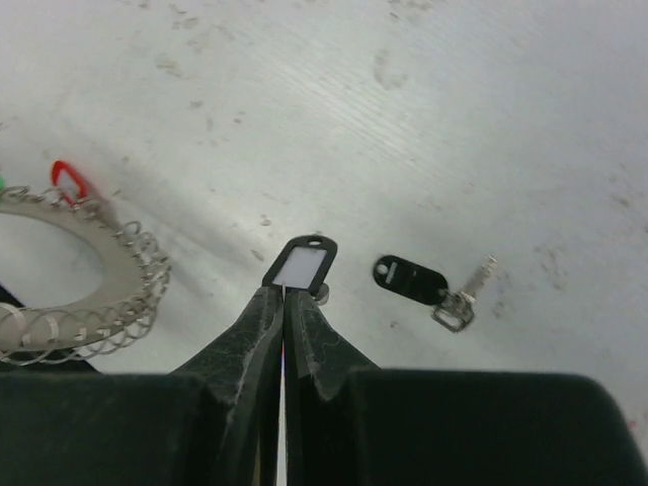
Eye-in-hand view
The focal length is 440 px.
The estimated depth of point (0, 18) from the camera is 31.8 cm.
From the viewpoint of this photo, point (126, 173) is 31.4 cm away.
The range from the camera to point (49, 110) is 32.0 cm.
Between point (5, 226) and point (338, 83), the greater distance from the camera belongs to point (5, 226).
